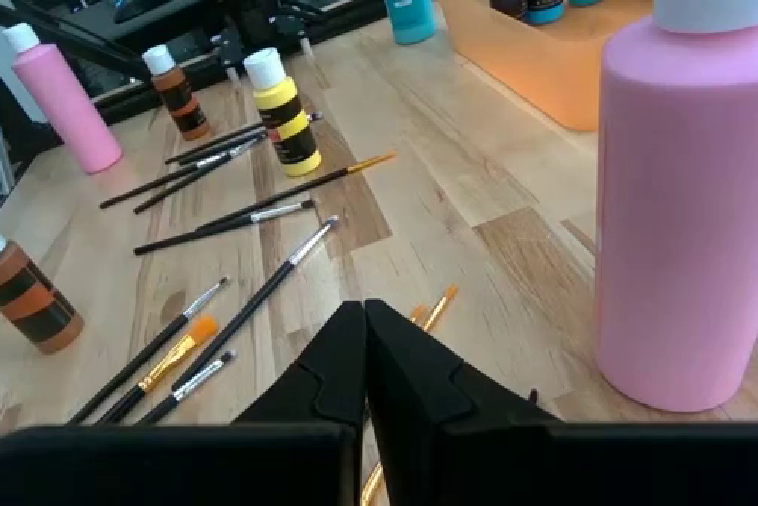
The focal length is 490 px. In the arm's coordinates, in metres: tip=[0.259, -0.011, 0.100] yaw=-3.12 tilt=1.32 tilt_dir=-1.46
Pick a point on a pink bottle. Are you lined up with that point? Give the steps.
Pink bottle: pixel (692, 188)
Spot straight below the gripper: below the image
Error right in the image ≈ 0.087 m
Error up in the image ≈ 0.033 m
Image right, in the arm's axes = (cos(yaw), sin(yaw)) = (cos(-3.12), sin(-3.12)) = (-1.000, -0.022)
Image up, in the arm's axes = (-sin(yaw), cos(yaw)) = (0.022, -1.000)
Move = error right · image right + error up · image up = 0.087 · (-1.000, -0.022) + 0.033 · (0.022, -1.000) = (-0.086, -0.035) m
New position = tip + move = (0.259, -0.011) + (-0.086, -0.035) = (0.173, -0.046) m
Length of the move = √((-0.086)² + (-0.035)²) = 0.093 m
Lined up (within 0.02 m)? 0.093 ≥ 0.02, so no
